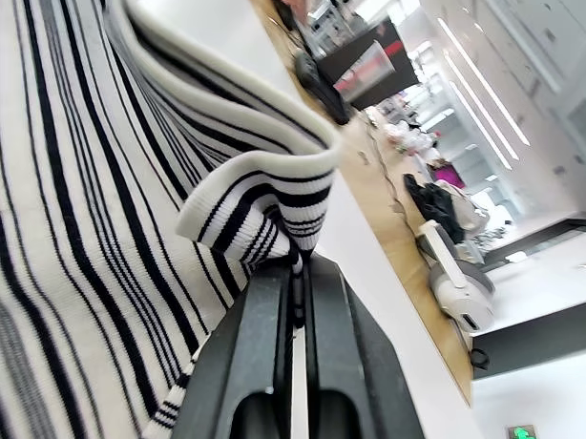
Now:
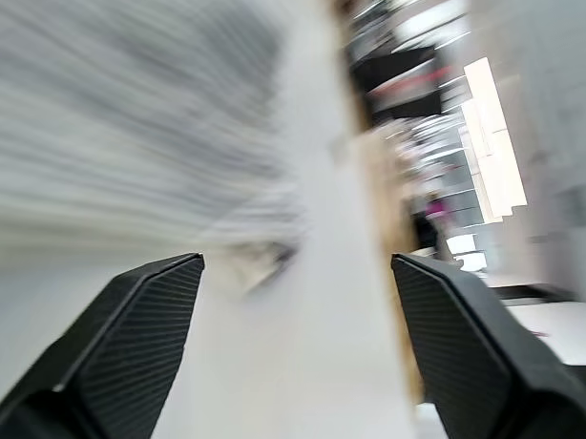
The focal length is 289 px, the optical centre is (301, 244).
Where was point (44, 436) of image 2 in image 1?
on the gripper
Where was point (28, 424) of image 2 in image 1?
on the gripper
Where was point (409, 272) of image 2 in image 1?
on the gripper
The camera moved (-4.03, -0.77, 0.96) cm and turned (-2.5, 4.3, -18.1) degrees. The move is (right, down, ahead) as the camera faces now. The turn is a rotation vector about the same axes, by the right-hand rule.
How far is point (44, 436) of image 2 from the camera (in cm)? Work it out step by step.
Same point in image 1: it moves with the camera, so can't triangulate
Depth: about 4.8 cm
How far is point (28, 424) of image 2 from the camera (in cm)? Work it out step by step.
Same point in image 1: it moves with the camera, so can't triangulate
Depth: about 4.6 cm
